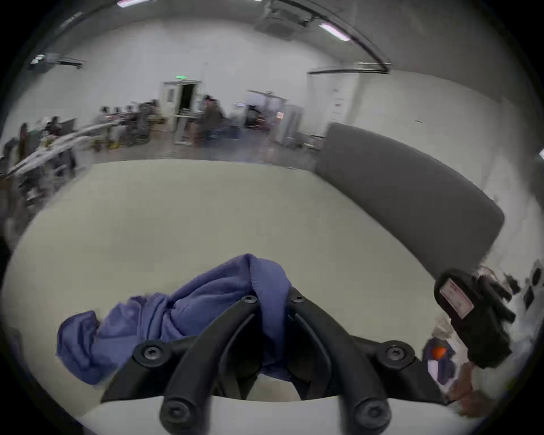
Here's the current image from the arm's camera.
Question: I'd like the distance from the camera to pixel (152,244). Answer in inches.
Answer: Around 15 inches

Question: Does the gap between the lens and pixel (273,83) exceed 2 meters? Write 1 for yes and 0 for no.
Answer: 1

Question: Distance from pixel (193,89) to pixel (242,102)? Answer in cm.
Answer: Around 207 centimeters

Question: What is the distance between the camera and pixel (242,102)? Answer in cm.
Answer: Around 545 centimeters

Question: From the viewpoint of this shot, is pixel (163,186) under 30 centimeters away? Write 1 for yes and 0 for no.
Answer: 0

